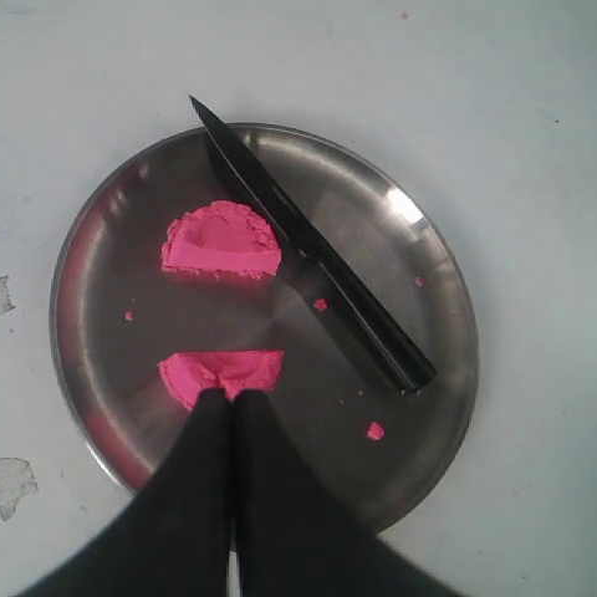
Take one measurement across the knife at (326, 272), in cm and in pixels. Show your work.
True size ~ 21.0 cm
Edge pixels: (206, 132), (423, 386)
Size in pixels = sqrt((423 - 206)**2 + (386 - 132)**2) = 334 px
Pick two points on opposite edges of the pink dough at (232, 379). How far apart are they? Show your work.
True size ~ 6.3 cm
Edge pixels: (163, 381), (276, 378)
Size in pixels = sqrt((276 - 163)**2 + (381 - 378)**2) = 113 px
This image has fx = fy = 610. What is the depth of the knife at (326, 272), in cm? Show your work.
Distance = focal length * true size / size in pixels = 610 * 21.0 / 334 = 38.4 cm
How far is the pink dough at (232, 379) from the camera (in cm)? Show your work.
Distance = focal length * true size / size in pixels = 610 * 6.3 / 113 = 34.0 cm
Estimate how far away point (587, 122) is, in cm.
50.3
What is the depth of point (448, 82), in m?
0.484
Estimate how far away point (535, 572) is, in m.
0.358
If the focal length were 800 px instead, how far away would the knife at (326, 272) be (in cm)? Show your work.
Distance = focal length * true size / size in pixels = 800 * 21.0 / 334 = 50.3 cm
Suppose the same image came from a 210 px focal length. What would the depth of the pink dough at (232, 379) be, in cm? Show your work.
Distance = focal length * true size / size in pixels = 210 * 6.3 / 113 = 11.7 cm
